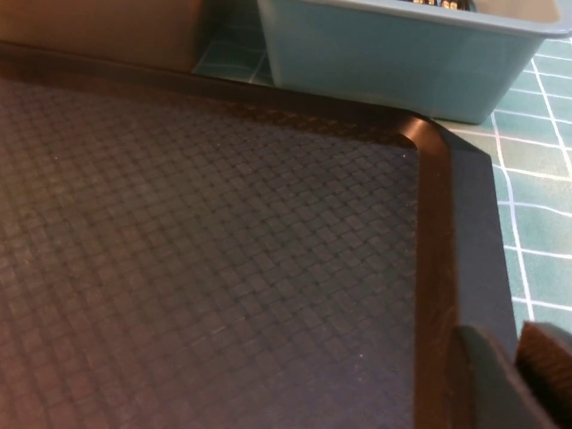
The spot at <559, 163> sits 380mm from the camera.
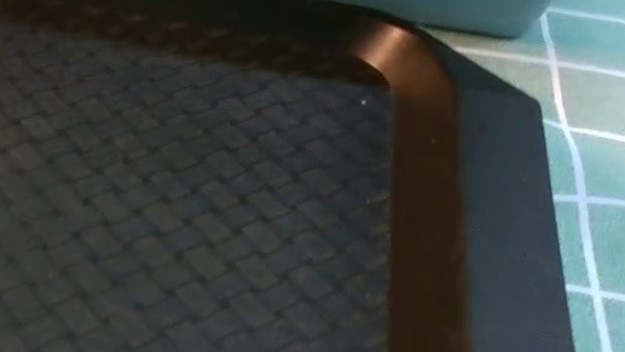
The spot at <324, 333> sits 294mm from the camera.
